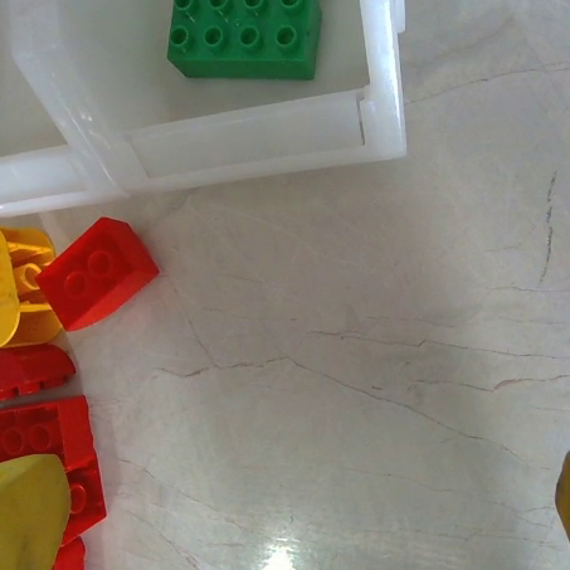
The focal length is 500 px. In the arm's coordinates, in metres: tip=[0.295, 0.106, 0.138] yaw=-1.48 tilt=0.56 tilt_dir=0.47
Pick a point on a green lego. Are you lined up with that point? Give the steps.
Green lego: pixel (227, 33)
Going straight down, the gripper lands at: (375, 389)
Offset right in the picture ≈ -0.058 m
Offset up in the picture ≈ 0.154 m
Picture right, in the arm's axes = (cos(yaw), sin(yaw)) = (cos(-1.48), sin(-1.48)) = (0.091, -0.996)
Picture up, in the arm's axes = (-sin(yaw), cos(yaw)) = (0.996, 0.091)
Move = offset right · picture right + offset up · picture up = -0.058 · (0.091, -0.996) + 0.154 · (0.996, 0.091) = (0.148, 0.072) m
Goal = tip + move = (0.295, 0.106) + (0.148, 0.072) = (0.443, 0.178) m
Distance to move = √(0.148² + 0.072²) = 0.165 m
Lined up (within 0.02 m)? 0.165 ≥ 0.02, so no
